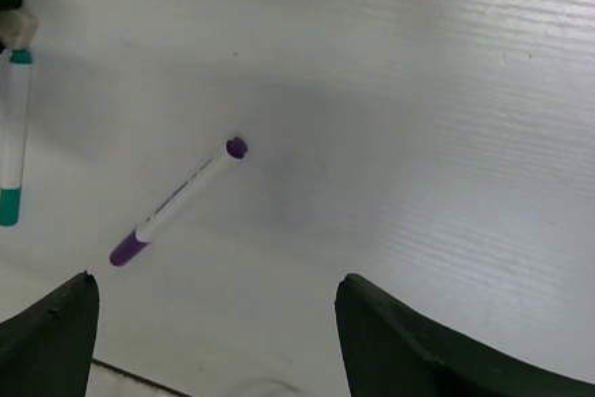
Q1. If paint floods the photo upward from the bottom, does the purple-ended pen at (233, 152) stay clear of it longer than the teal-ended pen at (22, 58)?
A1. No.

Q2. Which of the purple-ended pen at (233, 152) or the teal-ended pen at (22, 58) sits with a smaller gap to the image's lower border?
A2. The purple-ended pen.

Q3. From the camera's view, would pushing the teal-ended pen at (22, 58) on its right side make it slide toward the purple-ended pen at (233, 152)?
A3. No.

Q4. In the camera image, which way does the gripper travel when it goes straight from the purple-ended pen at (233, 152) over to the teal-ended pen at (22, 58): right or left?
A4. Left.

